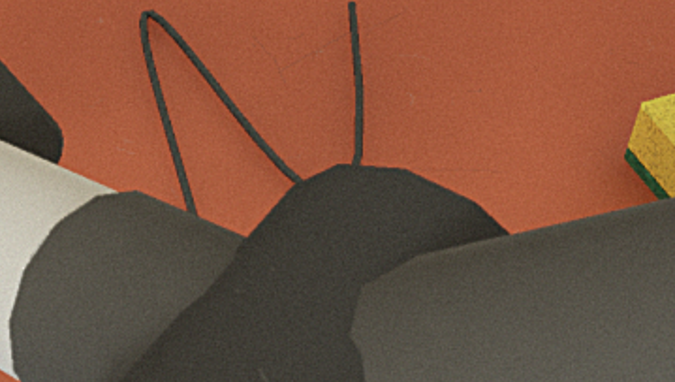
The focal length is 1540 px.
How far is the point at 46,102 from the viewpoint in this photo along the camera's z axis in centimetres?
65.3

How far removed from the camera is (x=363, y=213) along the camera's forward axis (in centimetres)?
31.0

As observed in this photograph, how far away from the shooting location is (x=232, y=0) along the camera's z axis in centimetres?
71.4

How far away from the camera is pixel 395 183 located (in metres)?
0.317

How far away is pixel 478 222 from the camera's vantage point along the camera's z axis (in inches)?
12.33

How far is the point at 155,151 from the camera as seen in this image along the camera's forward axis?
2.096ft

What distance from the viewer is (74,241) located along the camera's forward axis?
0.335 m
